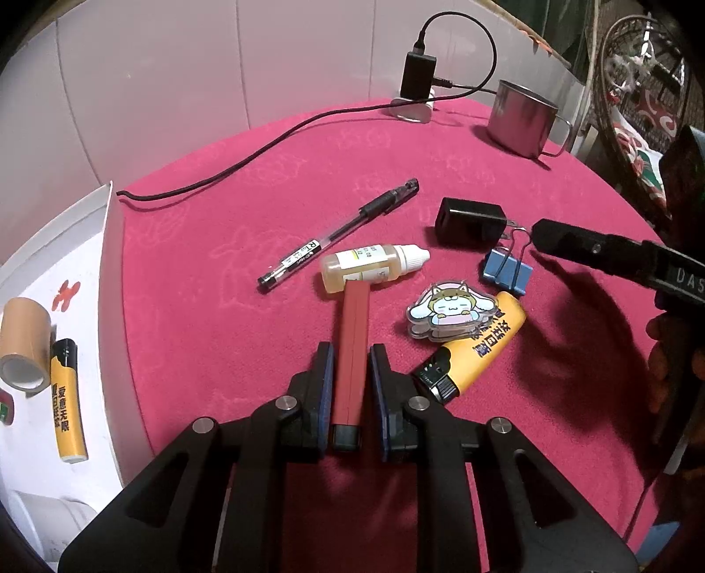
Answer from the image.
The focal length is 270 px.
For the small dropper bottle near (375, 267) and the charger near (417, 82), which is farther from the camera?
The charger

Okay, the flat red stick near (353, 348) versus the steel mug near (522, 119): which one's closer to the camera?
The flat red stick

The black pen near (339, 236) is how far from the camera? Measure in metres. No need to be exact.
0.17 m

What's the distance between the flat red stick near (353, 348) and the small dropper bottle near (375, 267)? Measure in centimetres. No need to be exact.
4 cm

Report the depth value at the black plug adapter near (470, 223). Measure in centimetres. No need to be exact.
15 cm

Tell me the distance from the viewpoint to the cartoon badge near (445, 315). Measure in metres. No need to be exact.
0.12 m

